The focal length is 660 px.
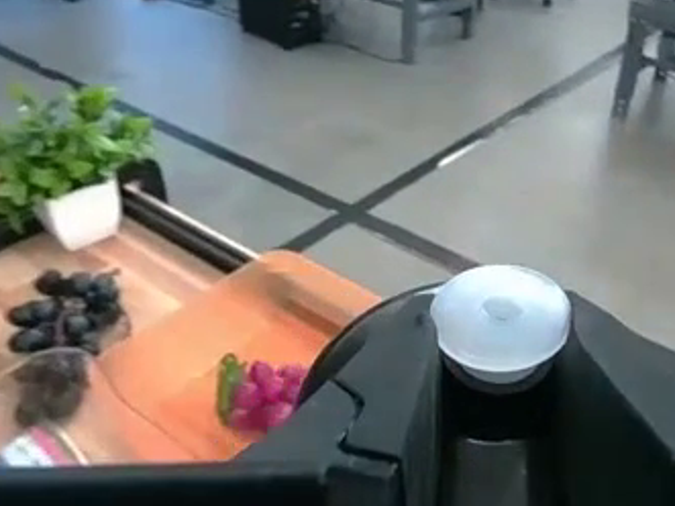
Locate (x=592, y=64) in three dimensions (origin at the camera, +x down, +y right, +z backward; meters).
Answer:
(-1.047, 1.411, -3.472)

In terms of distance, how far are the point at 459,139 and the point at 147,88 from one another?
59.31 inches

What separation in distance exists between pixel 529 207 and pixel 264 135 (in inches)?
45.40

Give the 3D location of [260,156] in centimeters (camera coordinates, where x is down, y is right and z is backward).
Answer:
(-38.3, -29.3, -267.6)

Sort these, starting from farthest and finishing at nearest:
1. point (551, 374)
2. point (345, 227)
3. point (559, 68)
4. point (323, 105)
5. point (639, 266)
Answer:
point (559, 68) > point (323, 105) > point (345, 227) > point (639, 266) > point (551, 374)

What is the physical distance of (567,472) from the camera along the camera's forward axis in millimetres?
89

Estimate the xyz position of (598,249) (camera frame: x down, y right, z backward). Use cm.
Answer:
(-0.8, 86.7, -210.8)

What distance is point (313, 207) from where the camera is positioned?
2.370 meters

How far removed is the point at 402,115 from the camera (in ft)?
9.745

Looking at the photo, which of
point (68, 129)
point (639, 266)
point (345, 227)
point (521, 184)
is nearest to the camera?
point (68, 129)

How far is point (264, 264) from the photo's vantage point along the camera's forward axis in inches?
23.07

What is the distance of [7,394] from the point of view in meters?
0.557

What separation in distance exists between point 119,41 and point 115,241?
133.76 inches

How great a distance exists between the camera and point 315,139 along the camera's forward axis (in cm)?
278.1

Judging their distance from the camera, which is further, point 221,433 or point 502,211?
point 502,211

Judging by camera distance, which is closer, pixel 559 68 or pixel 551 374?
pixel 551 374

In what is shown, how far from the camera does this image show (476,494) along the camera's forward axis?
8.7 centimetres

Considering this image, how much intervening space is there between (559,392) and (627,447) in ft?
0.074

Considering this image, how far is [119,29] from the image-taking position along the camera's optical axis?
394.0 cm

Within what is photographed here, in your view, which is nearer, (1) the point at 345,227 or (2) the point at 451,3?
(1) the point at 345,227

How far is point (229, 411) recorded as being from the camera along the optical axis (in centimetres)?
49.7

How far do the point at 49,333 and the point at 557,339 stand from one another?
54.2 cm

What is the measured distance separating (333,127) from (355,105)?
0.246m
